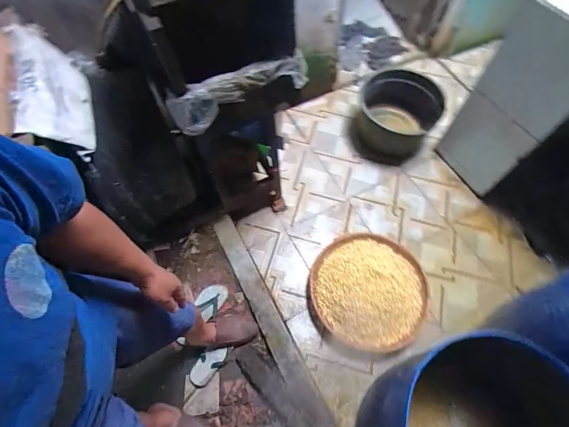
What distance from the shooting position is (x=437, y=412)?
1.109 meters

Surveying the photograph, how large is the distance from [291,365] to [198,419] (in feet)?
1.261

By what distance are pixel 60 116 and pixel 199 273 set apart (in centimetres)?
79.7

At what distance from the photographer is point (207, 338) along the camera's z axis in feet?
3.866

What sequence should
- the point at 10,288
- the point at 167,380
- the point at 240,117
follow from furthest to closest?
the point at 167,380, the point at 240,117, the point at 10,288

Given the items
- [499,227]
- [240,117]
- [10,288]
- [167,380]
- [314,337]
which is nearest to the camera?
[10,288]

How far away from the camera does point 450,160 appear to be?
1.659 m

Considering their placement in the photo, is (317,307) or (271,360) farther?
(317,307)

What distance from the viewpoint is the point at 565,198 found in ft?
4.478

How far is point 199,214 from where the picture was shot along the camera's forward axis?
1546 millimetres

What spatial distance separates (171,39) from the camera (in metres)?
0.873

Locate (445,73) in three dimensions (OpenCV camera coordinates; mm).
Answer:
(1094, -949, 2002)

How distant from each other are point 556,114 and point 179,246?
5.693 ft

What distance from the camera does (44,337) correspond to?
0.249m

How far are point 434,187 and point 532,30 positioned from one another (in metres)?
0.790

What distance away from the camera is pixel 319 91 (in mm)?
2012

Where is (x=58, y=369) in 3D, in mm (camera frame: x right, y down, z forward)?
(-196, 135, 269)

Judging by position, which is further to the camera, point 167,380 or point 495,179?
point 495,179

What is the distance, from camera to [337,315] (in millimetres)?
1349

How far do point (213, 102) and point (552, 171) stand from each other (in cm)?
152.6

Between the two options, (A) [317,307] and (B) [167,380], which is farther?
(A) [317,307]

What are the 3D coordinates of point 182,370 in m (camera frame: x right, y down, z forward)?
(-0.397, 0.614, 1.200)

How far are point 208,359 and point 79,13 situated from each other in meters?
1.381
